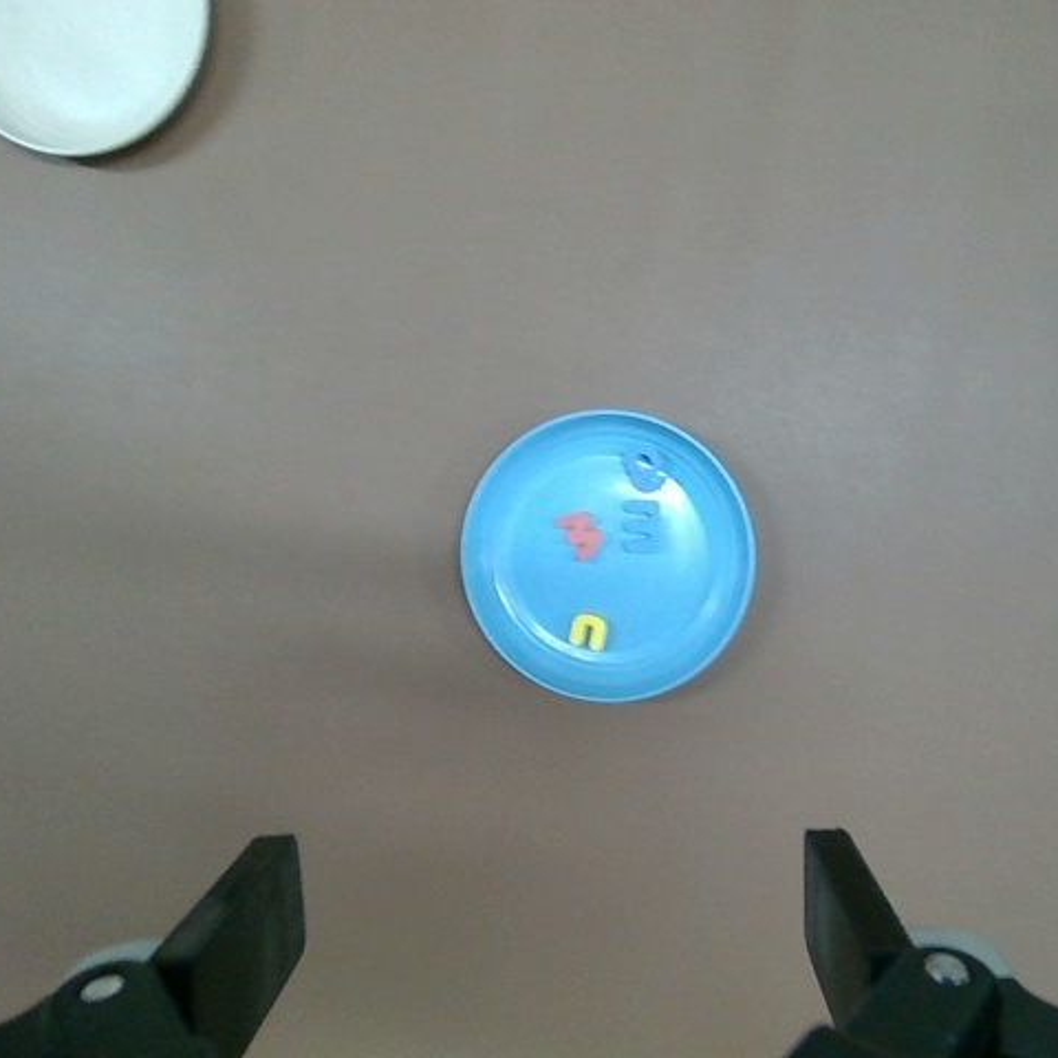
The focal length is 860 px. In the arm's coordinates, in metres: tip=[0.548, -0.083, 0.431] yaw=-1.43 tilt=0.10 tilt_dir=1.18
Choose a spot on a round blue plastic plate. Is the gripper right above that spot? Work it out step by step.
Round blue plastic plate: at (609, 560)
Spot straight below the gripper: (645, 579)
Offset right in the image ≈ -0.025 m
Offset up in the image ≈ 0.013 m
Image right, in the arm's axes = (cos(yaw), sin(yaw)) = (cos(-1.43), sin(-1.43)) = (0.140, -0.990)
Image up, in the arm's axes = (-sin(yaw), cos(yaw)) = (0.990, 0.140)
Move = offset right · image right + offset up · image up = -0.025 · (0.140, -0.990) + 0.013 · (0.990, 0.140) = (0.009, 0.027) m
Target = tip + move = (0.548, -0.083) + (0.009, 0.027) = (0.557, -0.056) m
Distance to move = √(0.009² + 0.027²) = 0.028 m
Lined up (within 0.02 m)? 0.028 ≥ 0.02, so no
